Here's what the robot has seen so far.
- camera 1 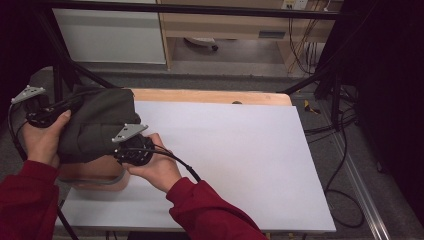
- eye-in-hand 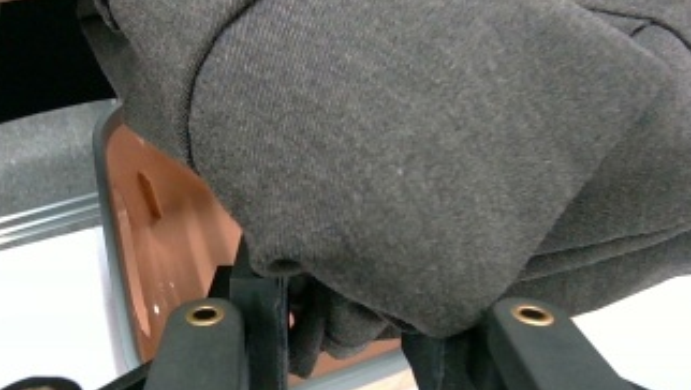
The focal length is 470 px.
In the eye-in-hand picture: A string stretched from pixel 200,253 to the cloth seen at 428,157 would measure 246 mm.
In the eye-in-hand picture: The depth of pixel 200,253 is 290 mm.
